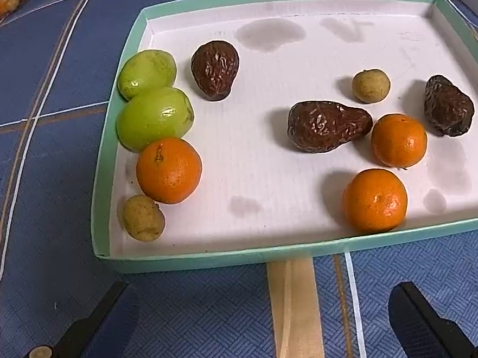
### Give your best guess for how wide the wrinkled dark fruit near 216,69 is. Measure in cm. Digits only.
3.5

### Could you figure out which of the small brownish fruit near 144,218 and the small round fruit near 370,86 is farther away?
small round fruit

